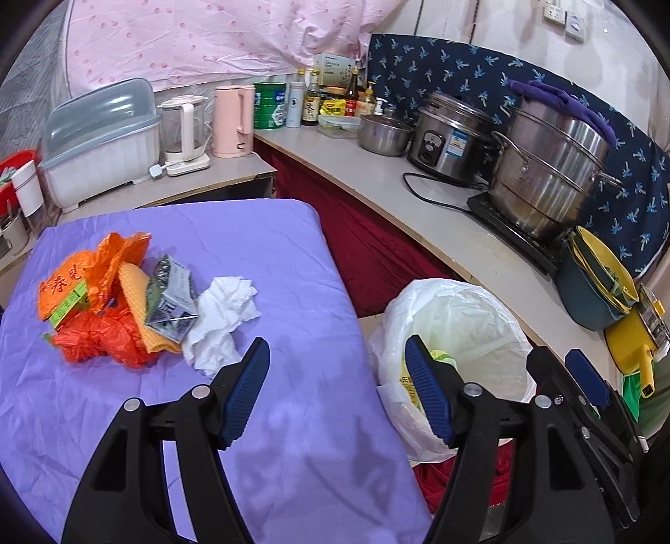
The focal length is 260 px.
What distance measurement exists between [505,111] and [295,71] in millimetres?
871

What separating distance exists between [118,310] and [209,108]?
2.844 ft

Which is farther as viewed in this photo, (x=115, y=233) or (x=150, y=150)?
(x=150, y=150)

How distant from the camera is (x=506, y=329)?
35.1cm

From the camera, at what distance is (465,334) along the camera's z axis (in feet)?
1.369

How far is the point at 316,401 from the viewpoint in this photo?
0.257m

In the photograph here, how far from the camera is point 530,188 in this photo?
42.4cm

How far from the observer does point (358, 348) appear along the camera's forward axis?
32.0cm

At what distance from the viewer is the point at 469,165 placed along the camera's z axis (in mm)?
676

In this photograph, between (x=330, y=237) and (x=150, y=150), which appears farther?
(x=330, y=237)

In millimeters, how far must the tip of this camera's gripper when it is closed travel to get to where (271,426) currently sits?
171

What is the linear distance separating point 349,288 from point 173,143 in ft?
2.458

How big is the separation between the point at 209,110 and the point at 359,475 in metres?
1.092

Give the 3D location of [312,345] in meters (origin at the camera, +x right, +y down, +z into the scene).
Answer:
(-0.029, 0.091, 0.310)

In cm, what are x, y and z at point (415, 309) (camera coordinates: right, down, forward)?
(10.7, 5.1, 33.5)

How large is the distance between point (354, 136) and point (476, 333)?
2.665ft

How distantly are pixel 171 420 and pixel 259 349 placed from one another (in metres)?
0.049

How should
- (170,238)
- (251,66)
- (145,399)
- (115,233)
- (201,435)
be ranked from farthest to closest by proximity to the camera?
1. (251,66)
2. (170,238)
3. (115,233)
4. (145,399)
5. (201,435)

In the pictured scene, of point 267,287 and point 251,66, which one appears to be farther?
point 251,66

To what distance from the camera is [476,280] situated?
15.82 inches

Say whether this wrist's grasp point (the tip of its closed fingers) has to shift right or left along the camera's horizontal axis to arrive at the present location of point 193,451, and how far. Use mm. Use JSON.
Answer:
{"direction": "left", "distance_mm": 37}

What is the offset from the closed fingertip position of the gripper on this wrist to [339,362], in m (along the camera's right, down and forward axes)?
(0.005, 0.075, 0.170)

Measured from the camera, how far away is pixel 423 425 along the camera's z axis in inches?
8.87

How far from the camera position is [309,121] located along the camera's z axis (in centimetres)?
94.1

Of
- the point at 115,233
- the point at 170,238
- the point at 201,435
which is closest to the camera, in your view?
the point at 201,435

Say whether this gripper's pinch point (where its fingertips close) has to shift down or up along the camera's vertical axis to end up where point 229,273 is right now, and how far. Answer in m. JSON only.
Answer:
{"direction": "up", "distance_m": 0.032}

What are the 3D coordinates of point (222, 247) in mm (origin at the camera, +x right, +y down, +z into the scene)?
(-189, -41, 401)
